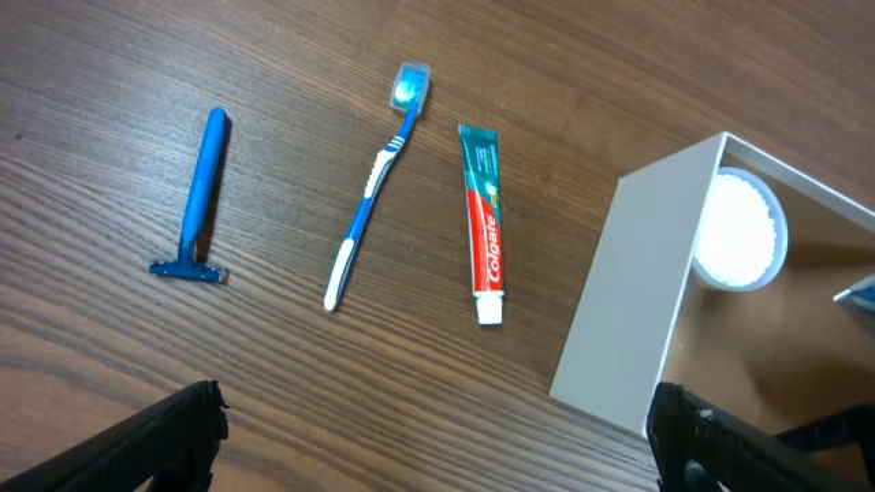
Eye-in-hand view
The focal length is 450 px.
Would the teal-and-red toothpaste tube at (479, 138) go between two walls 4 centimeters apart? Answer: Yes.
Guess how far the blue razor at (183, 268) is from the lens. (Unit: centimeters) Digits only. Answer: 27.1
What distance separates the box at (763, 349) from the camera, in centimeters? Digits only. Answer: 36.7
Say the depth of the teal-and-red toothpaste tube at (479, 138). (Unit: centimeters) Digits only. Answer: 32.5
